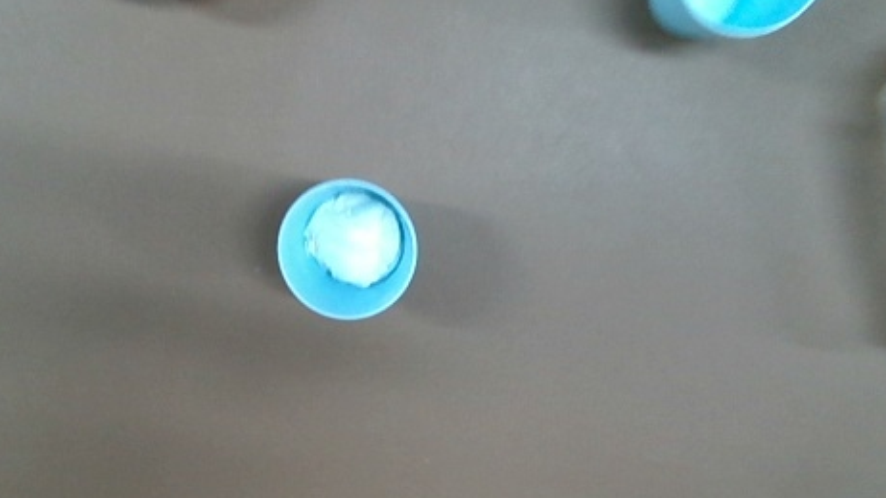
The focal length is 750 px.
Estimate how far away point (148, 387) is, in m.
0.521
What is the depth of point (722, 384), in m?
0.503
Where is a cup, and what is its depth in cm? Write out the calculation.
Pixel: (336, 299)
Edges: (279, 249), (417, 249)
Span in pixels = 417 - 279 = 138 px
True span: about 8.3 cm
Distance from the camera = focal length * true span / span in pixels = 750 * 8.3 / 138 = 45.1 cm
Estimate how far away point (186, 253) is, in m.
0.495
